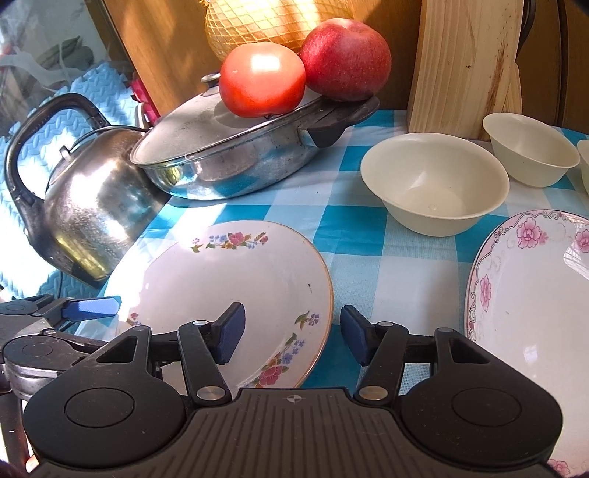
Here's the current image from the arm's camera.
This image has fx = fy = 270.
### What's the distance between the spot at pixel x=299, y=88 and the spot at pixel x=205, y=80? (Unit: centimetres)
14.7

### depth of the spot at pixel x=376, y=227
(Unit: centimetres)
20.9

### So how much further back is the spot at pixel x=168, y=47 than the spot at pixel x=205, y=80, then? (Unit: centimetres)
10.5

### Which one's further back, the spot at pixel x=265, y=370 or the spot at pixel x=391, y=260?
spot at pixel x=391, y=260

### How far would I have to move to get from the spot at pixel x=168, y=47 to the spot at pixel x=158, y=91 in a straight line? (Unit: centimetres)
10.9

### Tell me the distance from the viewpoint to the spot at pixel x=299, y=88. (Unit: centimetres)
18.4

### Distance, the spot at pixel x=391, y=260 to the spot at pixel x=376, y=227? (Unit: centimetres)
3.5

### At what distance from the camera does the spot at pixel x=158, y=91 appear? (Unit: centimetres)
45.1

